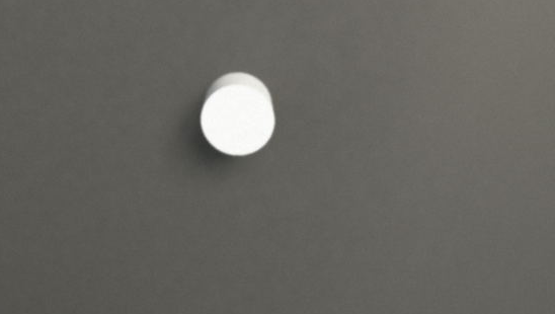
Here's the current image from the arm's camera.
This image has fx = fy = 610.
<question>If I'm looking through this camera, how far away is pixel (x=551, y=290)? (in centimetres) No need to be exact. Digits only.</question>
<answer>52</answer>
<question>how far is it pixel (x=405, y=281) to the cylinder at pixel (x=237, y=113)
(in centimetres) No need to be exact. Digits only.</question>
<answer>21</answer>
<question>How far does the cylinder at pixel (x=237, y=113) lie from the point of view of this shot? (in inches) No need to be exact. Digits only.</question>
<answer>16</answer>
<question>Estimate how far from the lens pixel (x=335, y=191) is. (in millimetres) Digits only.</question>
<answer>480</answer>
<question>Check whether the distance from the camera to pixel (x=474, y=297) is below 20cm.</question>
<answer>No</answer>
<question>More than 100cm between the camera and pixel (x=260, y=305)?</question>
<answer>No</answer>
